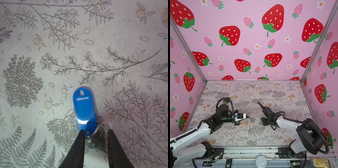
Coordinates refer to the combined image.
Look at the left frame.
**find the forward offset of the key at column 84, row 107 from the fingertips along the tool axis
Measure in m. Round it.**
around 0.02 metres

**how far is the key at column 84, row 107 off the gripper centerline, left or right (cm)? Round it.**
left: 1 centimetre

